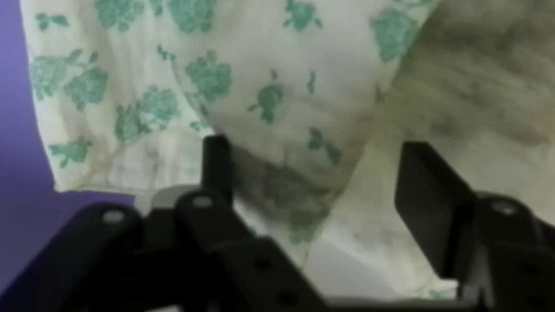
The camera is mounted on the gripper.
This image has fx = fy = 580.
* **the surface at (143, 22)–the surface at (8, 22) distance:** 1.8 inches
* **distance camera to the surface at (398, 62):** 5.5 inches
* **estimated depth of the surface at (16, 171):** 8.0 inches
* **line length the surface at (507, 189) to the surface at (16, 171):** 6.9 inches
